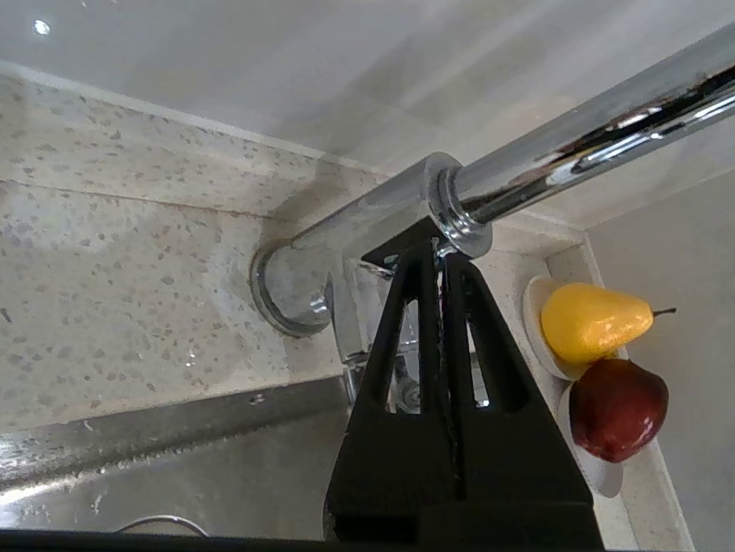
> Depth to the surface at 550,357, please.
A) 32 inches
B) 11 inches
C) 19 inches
C
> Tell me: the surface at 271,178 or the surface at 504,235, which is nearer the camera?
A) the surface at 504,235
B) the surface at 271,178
B
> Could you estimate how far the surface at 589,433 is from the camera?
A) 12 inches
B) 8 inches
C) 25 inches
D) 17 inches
D
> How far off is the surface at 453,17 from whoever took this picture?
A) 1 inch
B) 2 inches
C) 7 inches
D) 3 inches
C
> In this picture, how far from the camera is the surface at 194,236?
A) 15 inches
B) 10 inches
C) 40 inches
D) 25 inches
B
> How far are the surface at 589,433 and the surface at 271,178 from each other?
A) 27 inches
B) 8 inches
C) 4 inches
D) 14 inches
D
